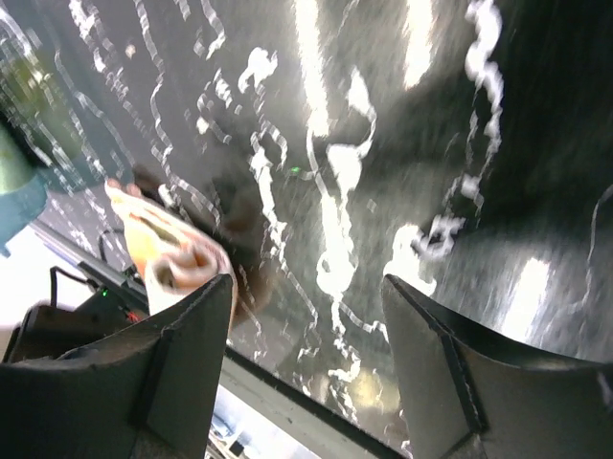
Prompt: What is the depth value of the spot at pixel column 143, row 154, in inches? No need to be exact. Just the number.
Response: 9

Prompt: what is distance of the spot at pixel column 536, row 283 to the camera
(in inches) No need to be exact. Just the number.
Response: 5

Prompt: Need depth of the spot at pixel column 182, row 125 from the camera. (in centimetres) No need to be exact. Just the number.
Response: 19

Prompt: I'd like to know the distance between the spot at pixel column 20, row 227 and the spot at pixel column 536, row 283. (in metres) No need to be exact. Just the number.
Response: 0.50

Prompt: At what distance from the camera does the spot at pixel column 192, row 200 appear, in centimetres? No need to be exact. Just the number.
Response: 23

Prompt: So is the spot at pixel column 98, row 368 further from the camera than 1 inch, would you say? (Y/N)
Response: Y

